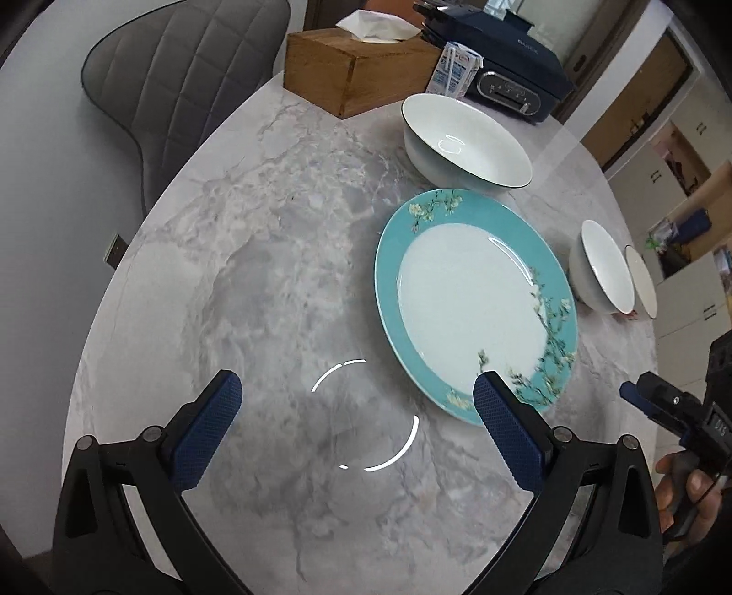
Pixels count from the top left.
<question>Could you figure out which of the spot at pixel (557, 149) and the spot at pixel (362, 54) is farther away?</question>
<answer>The spot at pixel (557, 149)</answer>
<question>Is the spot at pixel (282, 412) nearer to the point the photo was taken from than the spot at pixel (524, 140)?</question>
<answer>Yes</answer>
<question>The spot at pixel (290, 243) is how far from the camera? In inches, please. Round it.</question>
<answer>8 inches</answer>
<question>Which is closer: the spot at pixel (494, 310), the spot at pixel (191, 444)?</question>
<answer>The spot at pixel (191, 444)</answer>
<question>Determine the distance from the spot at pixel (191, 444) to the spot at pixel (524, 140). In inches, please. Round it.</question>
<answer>23 inches</answer>
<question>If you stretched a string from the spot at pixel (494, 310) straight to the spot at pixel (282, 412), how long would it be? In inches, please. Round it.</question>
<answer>8 inches</answer>
